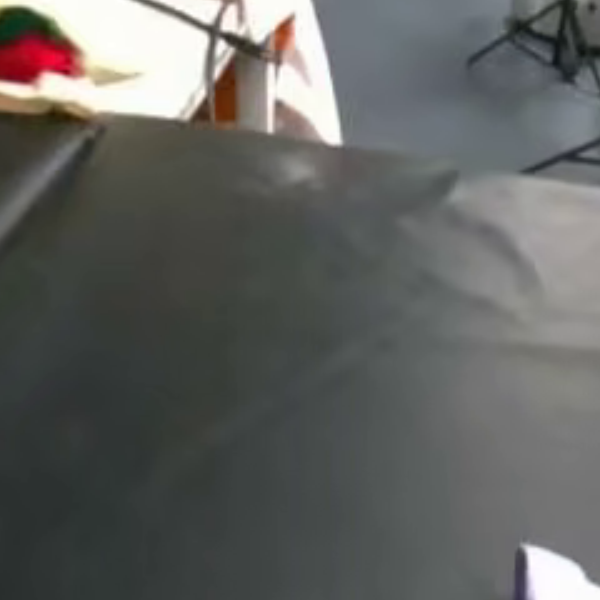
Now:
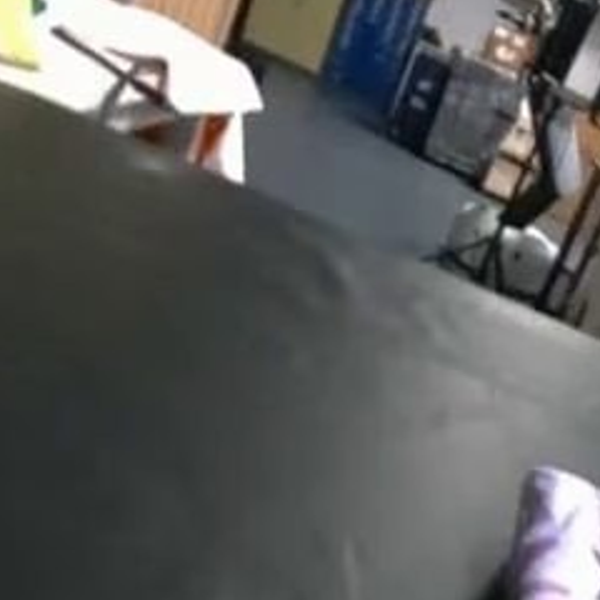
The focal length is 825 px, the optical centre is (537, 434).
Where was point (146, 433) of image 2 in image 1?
out of view
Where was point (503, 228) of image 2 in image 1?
out of view
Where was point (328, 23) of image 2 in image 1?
out of view
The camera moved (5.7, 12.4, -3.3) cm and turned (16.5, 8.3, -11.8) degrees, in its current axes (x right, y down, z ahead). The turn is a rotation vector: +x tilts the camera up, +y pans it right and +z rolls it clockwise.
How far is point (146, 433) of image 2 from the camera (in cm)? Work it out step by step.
Match in image 1: out of view, so can't triangulate
Depth: about 28.0 cm
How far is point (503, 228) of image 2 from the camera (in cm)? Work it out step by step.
Match in image 1: out of view, so can't triangulate
Depth: about 372.9 cm
